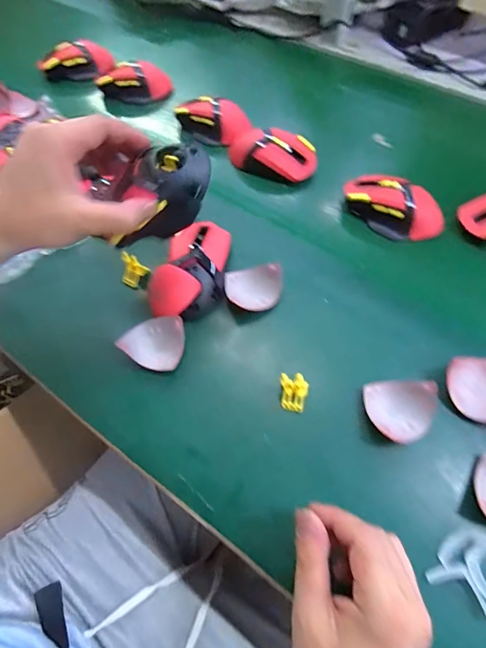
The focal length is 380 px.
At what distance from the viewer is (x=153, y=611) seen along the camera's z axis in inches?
15.54

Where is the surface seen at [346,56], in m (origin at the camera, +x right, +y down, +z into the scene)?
(0.178, -0.459, 0.645)

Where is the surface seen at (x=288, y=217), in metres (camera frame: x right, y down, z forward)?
(0.057, -0.134, 0.474)

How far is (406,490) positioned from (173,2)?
3.049ft

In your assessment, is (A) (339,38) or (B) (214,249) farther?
(A) (339,38)

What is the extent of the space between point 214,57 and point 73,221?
2.039 feet

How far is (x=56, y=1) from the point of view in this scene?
0.822 meters

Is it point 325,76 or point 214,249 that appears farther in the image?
point 325,76

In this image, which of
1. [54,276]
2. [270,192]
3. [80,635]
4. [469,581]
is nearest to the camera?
[469,581]

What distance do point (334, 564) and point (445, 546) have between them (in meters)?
0.095

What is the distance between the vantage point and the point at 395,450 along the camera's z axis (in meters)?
0.341

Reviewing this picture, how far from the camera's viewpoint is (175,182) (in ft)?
1.021

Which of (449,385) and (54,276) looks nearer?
(449,385)

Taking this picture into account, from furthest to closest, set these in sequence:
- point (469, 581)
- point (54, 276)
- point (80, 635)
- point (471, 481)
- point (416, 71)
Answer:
point (416, 71) → point (54, 276) → point (80, 635) → point (471, 481) → point (469, 581)

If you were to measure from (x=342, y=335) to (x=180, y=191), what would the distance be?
8.40 inches

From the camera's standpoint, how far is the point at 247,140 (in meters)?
0.513

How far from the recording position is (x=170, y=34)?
72.6 centimetres

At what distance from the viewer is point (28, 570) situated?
0.409 m

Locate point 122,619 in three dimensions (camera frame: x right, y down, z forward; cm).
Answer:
(-12.3, 30.3, 38.6)

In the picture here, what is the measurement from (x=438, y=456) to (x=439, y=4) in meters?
0.699

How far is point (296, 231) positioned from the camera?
458mm

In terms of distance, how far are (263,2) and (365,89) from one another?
10.39 inches

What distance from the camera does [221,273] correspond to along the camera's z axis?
403 millimetres
